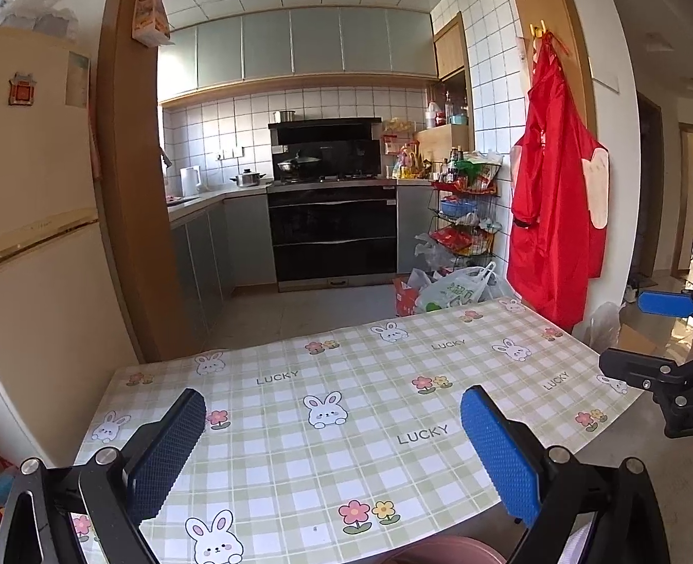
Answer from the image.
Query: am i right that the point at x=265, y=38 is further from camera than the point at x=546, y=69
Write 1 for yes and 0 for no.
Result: 1
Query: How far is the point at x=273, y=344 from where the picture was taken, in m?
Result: 0.772m
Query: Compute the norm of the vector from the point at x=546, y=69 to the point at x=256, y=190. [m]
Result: 1.875m
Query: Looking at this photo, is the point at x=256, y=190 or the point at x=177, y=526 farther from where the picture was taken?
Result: the point at x=256, y=190
